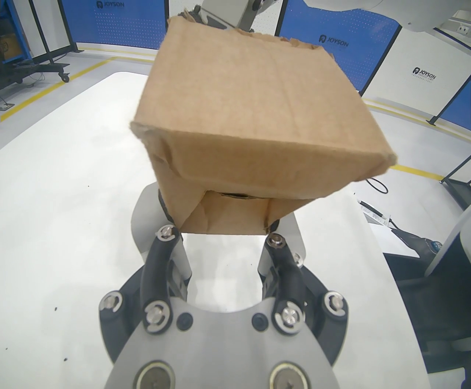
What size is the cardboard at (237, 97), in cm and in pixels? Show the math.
Real size ≈ 9.1 cm
Endpoints: (200, 24), (295, 209)
Size in the image = √((295 − 200)² + (209 − 24)²) = 208 px
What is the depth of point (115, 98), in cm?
38.7
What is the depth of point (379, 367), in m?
0.15
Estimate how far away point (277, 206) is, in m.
0.09
